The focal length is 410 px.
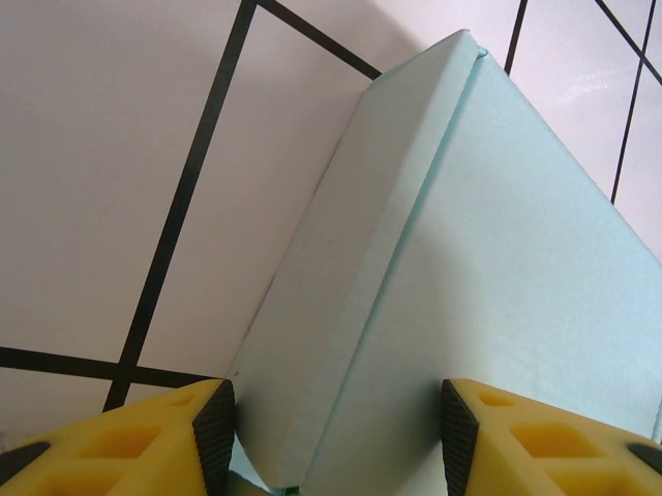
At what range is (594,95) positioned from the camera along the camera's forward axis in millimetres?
194

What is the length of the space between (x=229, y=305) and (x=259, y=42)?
0.228 feet

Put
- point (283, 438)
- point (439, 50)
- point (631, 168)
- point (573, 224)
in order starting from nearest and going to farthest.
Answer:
point (283, 438), point (439, 50), point (573, 224), point (631, 168)

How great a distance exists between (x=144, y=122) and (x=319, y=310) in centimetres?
5.9

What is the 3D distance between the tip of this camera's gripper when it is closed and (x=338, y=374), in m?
0.019

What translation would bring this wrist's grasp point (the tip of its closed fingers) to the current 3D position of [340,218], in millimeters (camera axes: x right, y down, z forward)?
(1, -42, 2)

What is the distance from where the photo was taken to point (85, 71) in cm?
8.7

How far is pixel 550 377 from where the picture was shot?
0.114 metres

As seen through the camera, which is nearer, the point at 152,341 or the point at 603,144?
the point at 152,341

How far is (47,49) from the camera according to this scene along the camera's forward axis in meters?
0.084

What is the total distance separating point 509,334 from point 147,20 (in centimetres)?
11.5

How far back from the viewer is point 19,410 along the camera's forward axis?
0.084 m

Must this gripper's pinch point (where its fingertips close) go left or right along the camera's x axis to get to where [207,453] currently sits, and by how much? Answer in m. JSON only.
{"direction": "left", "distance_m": 0.025}

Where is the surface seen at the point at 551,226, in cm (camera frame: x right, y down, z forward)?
(6.0, -0.6, 11.0)

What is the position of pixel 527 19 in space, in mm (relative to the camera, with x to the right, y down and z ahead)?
(80, -94, 165)

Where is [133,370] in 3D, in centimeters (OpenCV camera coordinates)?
(-4.6, 2.8, 9.5)

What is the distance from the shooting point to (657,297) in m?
0.146

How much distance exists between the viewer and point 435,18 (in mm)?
139

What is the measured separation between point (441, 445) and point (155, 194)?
0.289 ft

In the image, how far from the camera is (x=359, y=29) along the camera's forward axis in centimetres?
12.3

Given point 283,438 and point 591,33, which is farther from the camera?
point 591,33

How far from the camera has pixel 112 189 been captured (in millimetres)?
91

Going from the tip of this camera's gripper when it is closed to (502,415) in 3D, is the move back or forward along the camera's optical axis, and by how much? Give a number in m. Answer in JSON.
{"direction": "back", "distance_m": 0.022}

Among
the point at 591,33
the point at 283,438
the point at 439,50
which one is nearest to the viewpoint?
the point at 283,438

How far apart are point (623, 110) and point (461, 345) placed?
0.629 feet

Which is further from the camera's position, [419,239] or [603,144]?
[603,144]

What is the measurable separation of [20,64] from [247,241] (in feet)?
0.197
